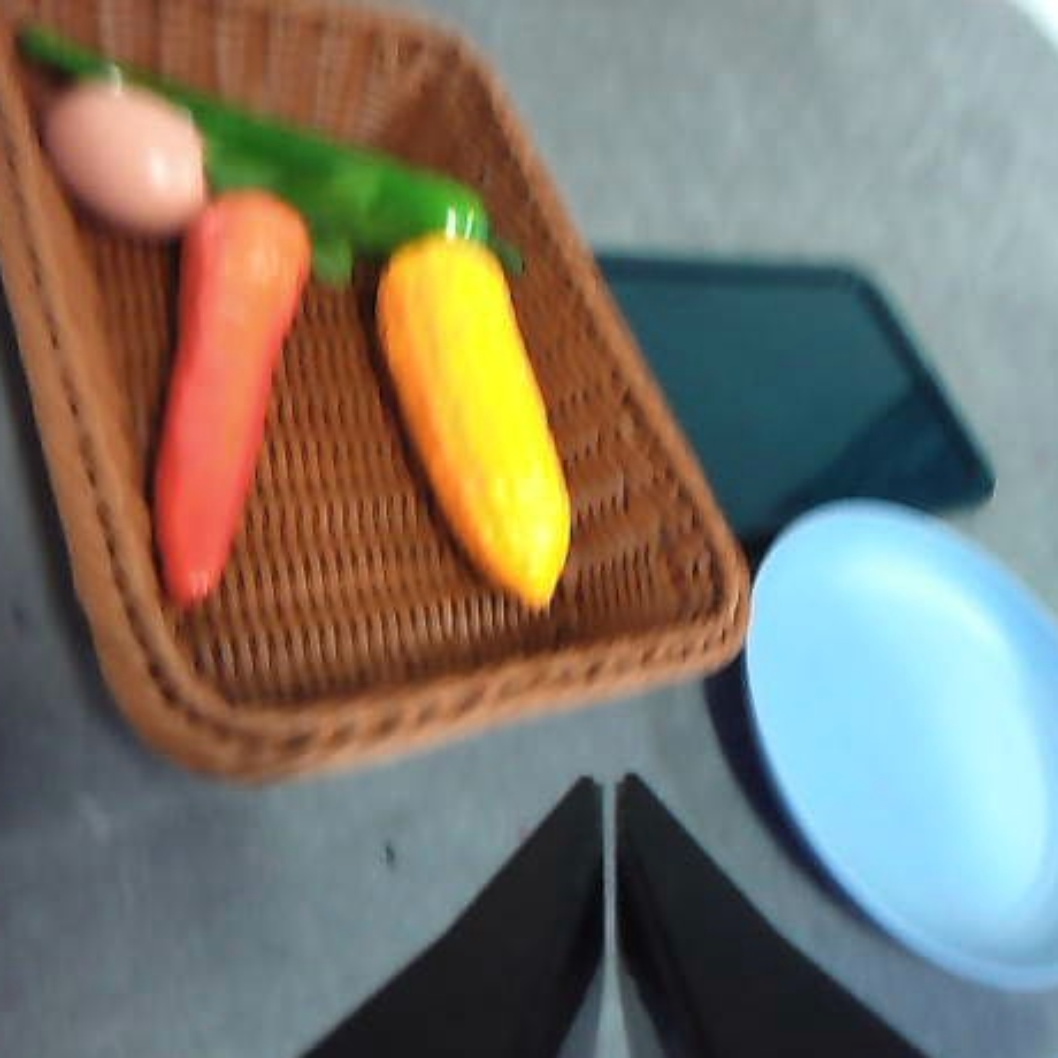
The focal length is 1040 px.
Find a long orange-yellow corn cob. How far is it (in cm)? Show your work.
Position in the image: (474, 415)
Edge pixels: (421, 240), (534, 609)
Span in the image = sqrt((534 - 421)**2 + (609 - 240)**2) = 386 px
Physical span ~ 14.1 cm
Distance = focal length * physical span / span in the image = 1040 * 14.1 / 386 = 38.0 cm
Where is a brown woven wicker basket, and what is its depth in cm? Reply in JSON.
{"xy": [431, 691], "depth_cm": 27.7}
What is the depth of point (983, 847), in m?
0.429
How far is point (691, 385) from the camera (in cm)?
49.1
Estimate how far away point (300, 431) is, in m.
0.366
